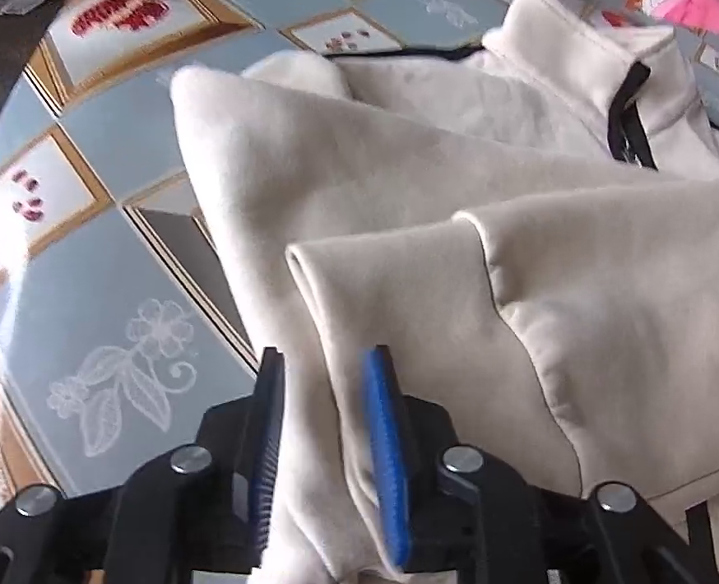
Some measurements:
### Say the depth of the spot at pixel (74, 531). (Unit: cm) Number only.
6.6

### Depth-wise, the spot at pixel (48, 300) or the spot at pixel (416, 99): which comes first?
spot at pixel (48, 300)

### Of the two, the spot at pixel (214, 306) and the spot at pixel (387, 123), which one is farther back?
spot at pixel (387, 123)

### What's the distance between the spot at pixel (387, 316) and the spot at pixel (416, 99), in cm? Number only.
14.0

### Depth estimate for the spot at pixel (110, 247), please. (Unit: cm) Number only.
17.1

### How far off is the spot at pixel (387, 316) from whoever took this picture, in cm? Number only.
15.6

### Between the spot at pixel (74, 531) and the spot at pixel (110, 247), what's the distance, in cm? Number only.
12.7

